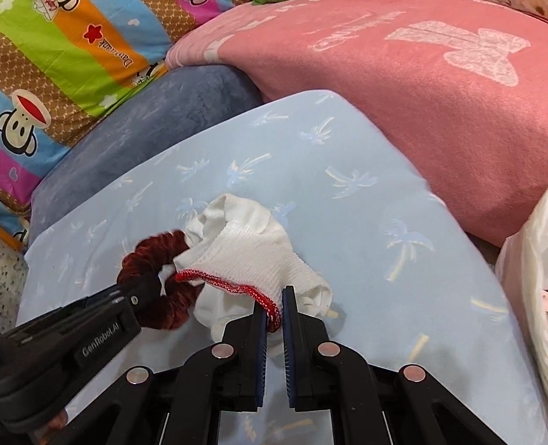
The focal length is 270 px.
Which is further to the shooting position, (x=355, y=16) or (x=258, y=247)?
(x=355, y=16)

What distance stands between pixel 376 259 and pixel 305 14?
65.7 centimetres

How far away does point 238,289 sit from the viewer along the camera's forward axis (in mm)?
111

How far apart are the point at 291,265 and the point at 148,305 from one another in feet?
0.32

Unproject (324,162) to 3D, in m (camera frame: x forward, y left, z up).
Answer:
(0.269, -0.050, 0.060)

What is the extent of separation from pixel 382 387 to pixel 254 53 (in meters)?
0.59

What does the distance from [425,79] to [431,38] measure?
0.429ft

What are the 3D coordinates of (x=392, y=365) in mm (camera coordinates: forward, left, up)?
(143, -75, -89)

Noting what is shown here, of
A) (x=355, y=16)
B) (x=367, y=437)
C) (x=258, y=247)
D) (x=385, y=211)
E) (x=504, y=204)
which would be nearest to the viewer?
(x=367, y=437)

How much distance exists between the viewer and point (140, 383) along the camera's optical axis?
0.06 metres

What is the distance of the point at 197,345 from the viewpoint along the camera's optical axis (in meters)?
0.19

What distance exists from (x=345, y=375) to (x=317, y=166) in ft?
0.75

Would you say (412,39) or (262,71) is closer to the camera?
(412,39)

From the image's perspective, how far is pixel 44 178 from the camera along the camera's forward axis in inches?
26.64

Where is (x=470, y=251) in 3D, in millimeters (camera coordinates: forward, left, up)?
(168, -149, -20)

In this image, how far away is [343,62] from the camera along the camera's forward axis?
13.45 inches

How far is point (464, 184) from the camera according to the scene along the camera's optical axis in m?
0.30

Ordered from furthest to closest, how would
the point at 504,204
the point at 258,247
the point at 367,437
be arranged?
the point at 504,204 → the point at 258,247 → the point at 367,437

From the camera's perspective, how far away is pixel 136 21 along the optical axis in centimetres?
63.6

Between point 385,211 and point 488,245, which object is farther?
point 488,245

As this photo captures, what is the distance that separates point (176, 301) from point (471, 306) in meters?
0.20

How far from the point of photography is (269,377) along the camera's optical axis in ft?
0.54

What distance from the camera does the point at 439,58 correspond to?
25.2 cm
